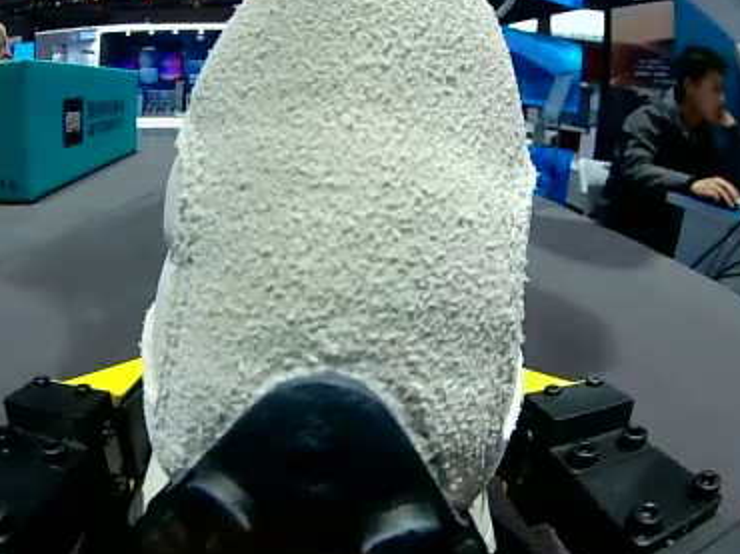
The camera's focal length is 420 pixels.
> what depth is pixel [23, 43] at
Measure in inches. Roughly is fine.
133 in
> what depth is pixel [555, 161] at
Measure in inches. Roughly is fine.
95 in
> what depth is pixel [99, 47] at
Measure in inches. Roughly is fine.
153 in
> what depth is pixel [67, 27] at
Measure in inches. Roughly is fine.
140 in
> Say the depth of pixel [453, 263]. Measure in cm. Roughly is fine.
7 cm
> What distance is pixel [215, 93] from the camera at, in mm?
63 mm
